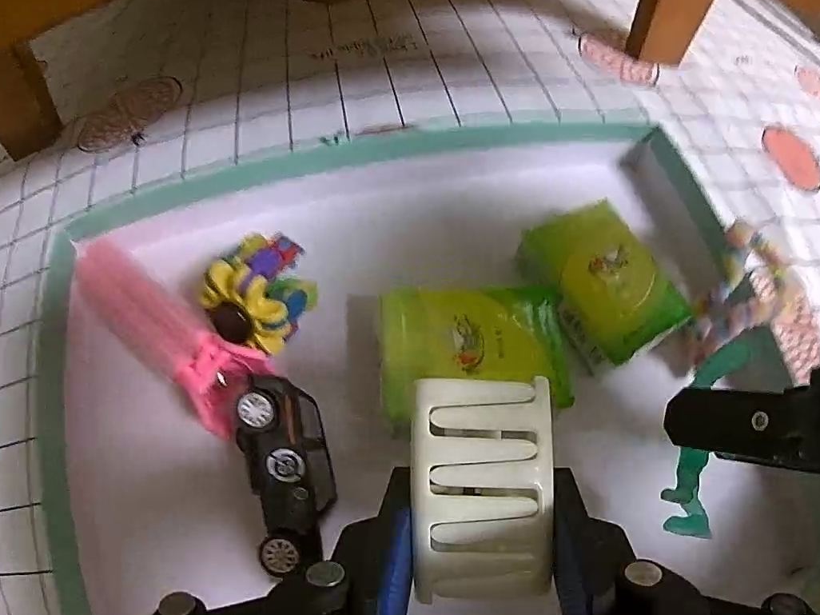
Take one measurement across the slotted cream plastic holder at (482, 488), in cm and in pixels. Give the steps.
True span ~ 3.1 cm
Edge pixels: (411, 490), (553, 489)
Apparent span = sqrt((553 - 411)**2 + (490 - 489)**2) = 142 px
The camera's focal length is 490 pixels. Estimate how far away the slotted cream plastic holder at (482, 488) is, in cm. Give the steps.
Depth = focal length * true span / apparent span = 490 * 3.1 / 142 = 10.7 cm
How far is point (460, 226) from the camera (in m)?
0.212
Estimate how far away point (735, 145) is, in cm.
27.5
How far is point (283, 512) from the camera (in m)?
0.133
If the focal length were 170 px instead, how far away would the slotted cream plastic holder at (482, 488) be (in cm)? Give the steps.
Depth = focal length * true span / apparent span = 170 * 3.1 / 142 = 3.7 cm
